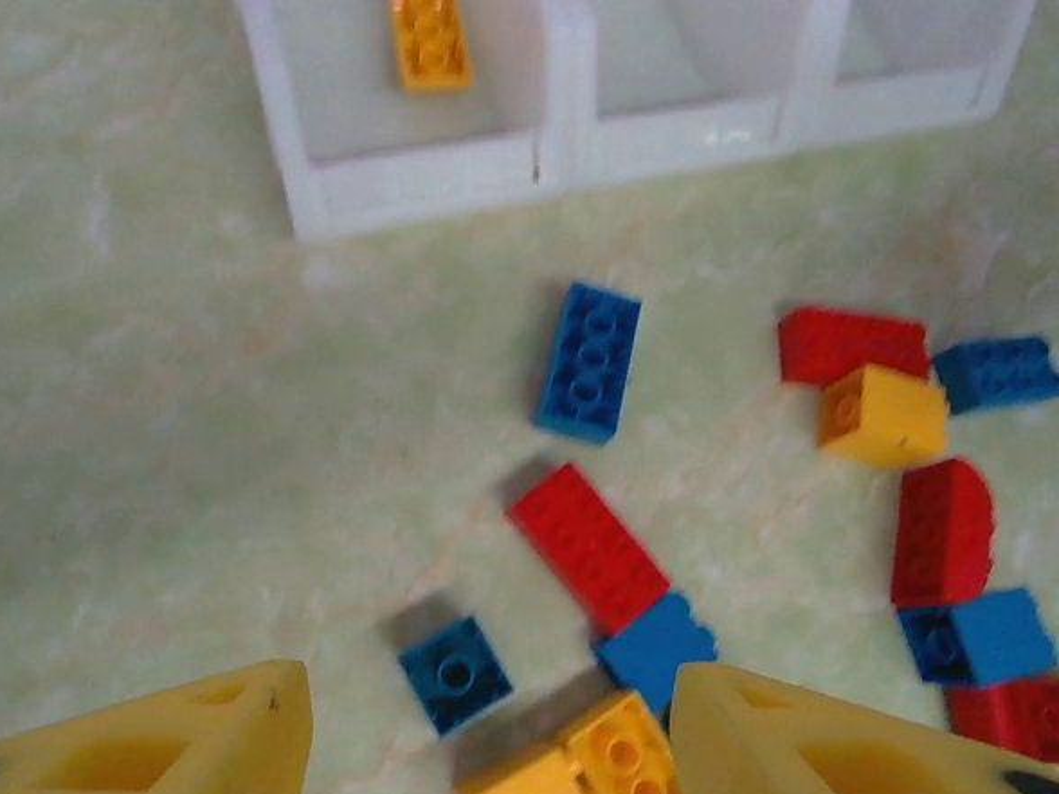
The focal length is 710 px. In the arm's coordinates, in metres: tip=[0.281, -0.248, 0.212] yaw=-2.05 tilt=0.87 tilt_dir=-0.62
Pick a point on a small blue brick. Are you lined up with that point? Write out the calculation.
Small blue brick: at (456, 676)
Going straight down, the gripper lands at: (411, 672)
Gap right in the image ~ 0.017 m
Gap up in the image ~ 0.000 m
Image right, in the arm's axes = (cos(yaw), sin(yaw)) = (cos(-2.05), sin(-2.05)) = (-0.461, -0.887)
Image up, in the arm's axes = (-sin(yaw), cos(yaw)) = (0.887, -0.461)
Move = gap right * image right + gap up * image up = 0.017 * (-0.461, -0.887) + 0.000 * (0.887, -0.461) = (-0.008, -0.015) m
Target = tip + move = (0.281, -0.248) + (-0.008, -0.015) = (0.273, -0.263) m
Distance to move = sqrt((-0.008)**2 + (-0.015)**2) = 0.017 m
Lined up (within 0.02 m)? 0.017 < 0.02, so yes
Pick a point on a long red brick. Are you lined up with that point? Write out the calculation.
Long red brick: at (589, 546)
Going straight down, the gripper lands at: (411, 672)
Gap right in the image ~ 0.067 m
Gap up in the image ~ 0.048 m
Image right, in the arm's axes = (cos(yaw), sin(yaw)) = (cos(-2.05), sin(-2.05)) = (-0.461, -0.887)
Image up, in the arm's axes = (-sin(yaw), cos(yaw)) = (0.887, -0.461)
Move = gap right * image right + gap up * image up = 0.067 * (-0.461, -0.887) + 0.048 * (0.887, -0.461) = (0.012, -0.082) m
Target = tip + move = (0.281, -0.248) + (0.012, -0.082) = (0.293, -0.330) m
Distance to move = sqrt(0.012**2 + (-0.082)**2) = 0.083 m
Lined up (within 0.02 m)? 0.083 >= 0.02, so no
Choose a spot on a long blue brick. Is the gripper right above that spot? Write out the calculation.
Long blue brick: at (589, 360)
Going straight down, the gripper lands at: (411, 672)
Gap right in the image ~ 0.070 m
Gap up in the image ~ 0.129 m
Image right, in the arm's axes = (cos(yaw), sin(yaw)) = (cos(-2.05), sin(-2.05)) = (-0.461, -0.887)
Image up, in the arm's axes = (-sin(yaw), cos(yaw)) = (0.887, -0.461)
Move = gap right * image right + gap up * image up = 0.070 * (-0.461, -0.887) + 0.129 * (0.887, -0.461) = (0.082, -0.122) m
Target = tip + move = (0.281, -0.248) + (0.082, -0.122) = (0.363, -0.370) m
Distance to move = sqrt(0.082**2 + (-0.122)**2) = 0.147 m
Lined up (within 0.02 m)? 0.147 >= 0.02, so no
